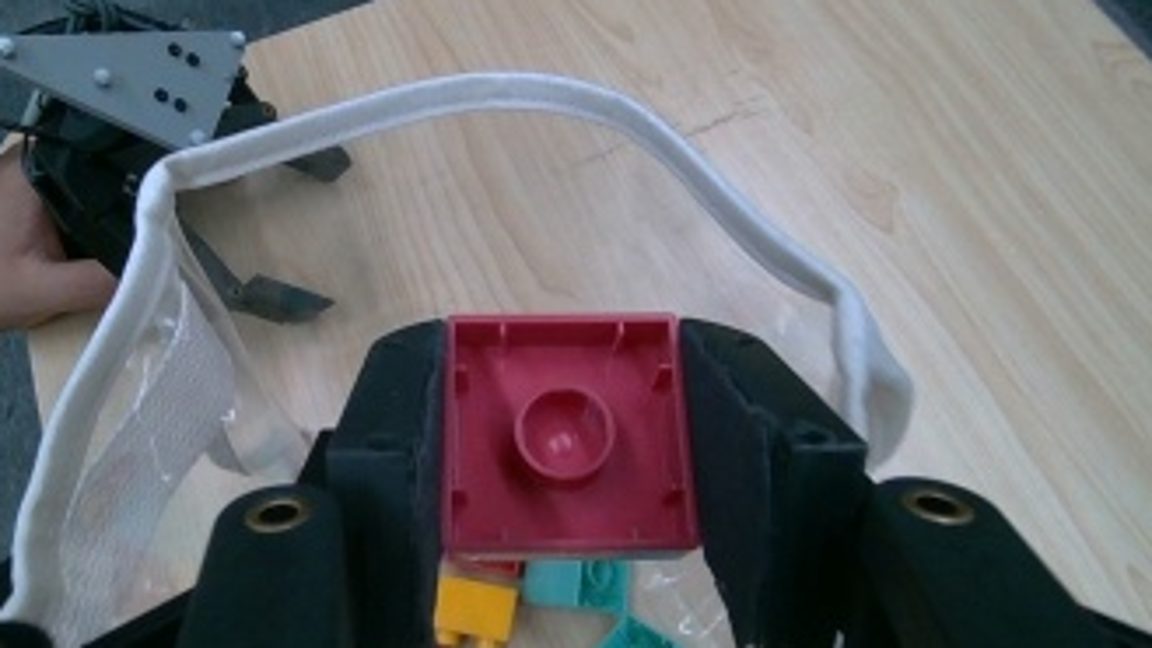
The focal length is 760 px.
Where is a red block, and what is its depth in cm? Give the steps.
Position in the image: (565, 404)
Edge pixels: (570, 316), (570, 555)
Size in the image = 555 − 316 = 239 px
Real size ≈ 2.9 cm
Depth = focal length × real size / size in the image = 760 × 2.9 / 239 = 9.2 cm
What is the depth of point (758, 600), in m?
0.074
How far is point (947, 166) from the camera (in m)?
0.387
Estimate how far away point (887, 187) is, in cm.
38.4
